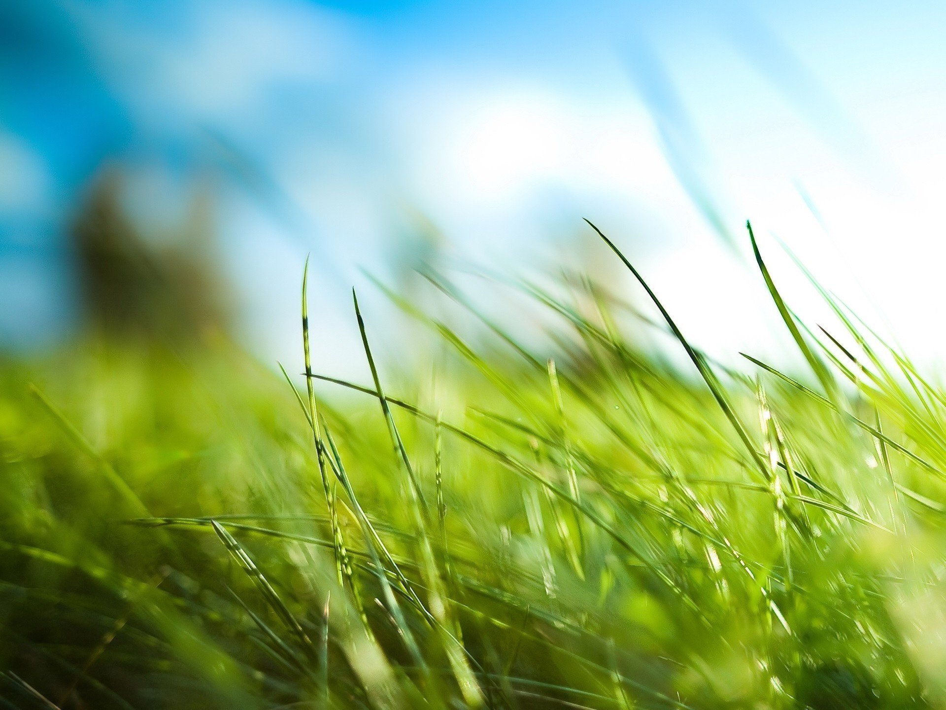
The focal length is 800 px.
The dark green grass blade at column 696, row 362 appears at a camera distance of 0.153 m.
